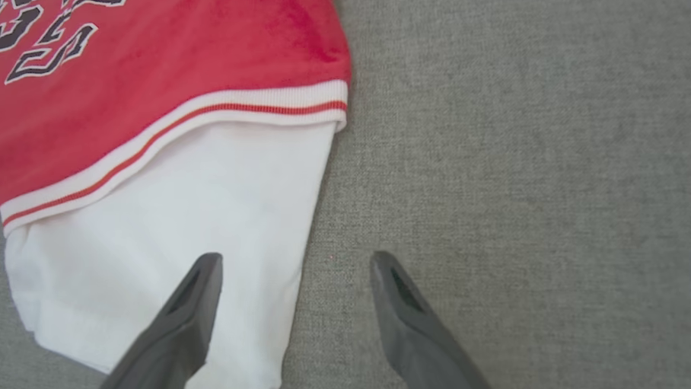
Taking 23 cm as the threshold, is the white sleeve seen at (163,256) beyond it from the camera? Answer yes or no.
No

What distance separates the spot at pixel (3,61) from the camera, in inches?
Approximately 8.2 in.

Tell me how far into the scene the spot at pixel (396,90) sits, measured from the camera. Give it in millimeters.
The spot at pixel (396,90) sits about 143 mm away.

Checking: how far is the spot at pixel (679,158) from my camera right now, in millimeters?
Its depth is about 117 mm.

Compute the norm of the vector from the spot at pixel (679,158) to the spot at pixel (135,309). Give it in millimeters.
Just about 183 mm.

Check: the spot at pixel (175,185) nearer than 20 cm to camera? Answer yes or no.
Yes

